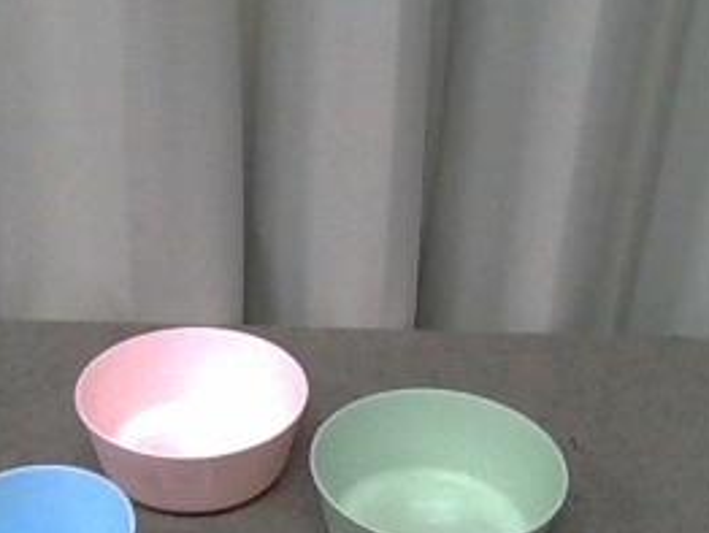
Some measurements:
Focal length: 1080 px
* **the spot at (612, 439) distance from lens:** 0.613 m.
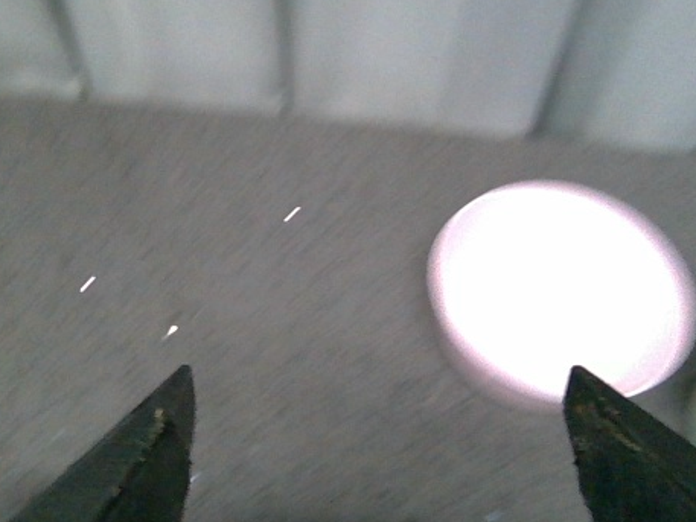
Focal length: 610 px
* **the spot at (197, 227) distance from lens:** 0.430 m.
